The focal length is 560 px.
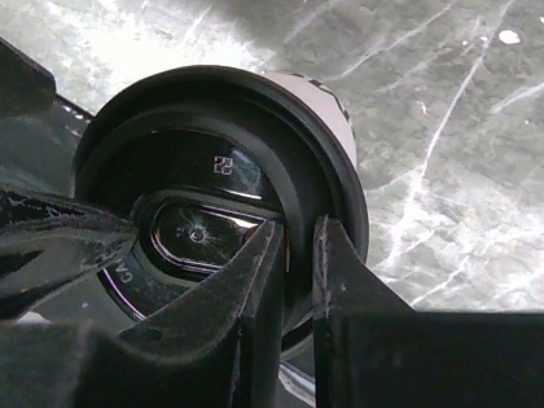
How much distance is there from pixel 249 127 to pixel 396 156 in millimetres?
122

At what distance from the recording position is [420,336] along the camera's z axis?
0.108 feet

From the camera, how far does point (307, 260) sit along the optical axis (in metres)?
0.146

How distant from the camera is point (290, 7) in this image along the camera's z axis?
23.4 cm

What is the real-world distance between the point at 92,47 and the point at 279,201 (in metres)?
0.158

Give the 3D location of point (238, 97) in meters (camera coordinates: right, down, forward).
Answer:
(-0.008, -0.028, 0.149)

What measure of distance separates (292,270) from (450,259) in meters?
0.137

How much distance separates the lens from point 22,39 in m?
0.266

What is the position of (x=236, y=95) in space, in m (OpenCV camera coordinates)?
(-0.009, -0.029, 0.149)

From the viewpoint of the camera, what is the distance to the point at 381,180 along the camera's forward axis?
0.252 m

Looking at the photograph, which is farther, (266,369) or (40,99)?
(40,99)

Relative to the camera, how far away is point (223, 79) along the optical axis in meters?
0.148

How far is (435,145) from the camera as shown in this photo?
241 mm

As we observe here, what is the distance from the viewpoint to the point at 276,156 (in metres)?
0.140

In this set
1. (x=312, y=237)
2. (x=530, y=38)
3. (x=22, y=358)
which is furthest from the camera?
(x=530, y=38)

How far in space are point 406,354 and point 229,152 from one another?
4.52 inches

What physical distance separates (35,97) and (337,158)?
0.301 feet

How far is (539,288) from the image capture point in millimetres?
254

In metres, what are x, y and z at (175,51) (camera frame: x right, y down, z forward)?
(-0.043, -0.069, 0.252)

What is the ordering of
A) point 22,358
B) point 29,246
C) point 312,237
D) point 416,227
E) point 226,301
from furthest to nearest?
point 416,227 → point 312,237 → point 29,246 → point 226,301 → point 22,358

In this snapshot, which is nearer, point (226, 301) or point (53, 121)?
point (226, 301)

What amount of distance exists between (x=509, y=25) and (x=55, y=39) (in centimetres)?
20.1

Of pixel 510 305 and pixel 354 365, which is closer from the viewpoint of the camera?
pixel 354 365
